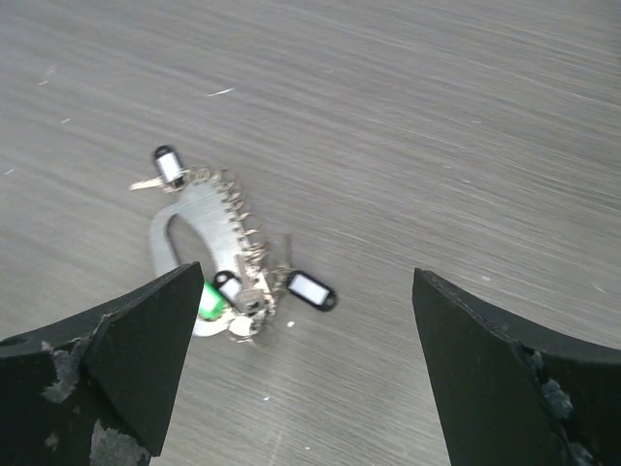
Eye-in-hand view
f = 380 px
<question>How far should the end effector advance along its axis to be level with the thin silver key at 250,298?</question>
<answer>8 cm.</answer>
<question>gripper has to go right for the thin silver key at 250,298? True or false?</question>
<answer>False.</answer>
